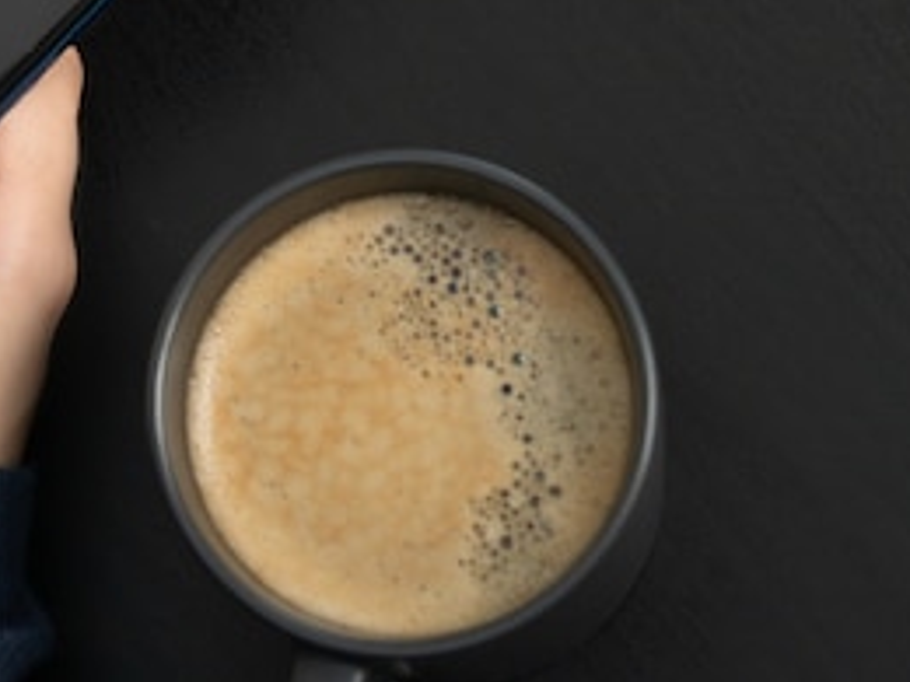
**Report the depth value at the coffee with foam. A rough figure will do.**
~24 in

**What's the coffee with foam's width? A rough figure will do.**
~3 in

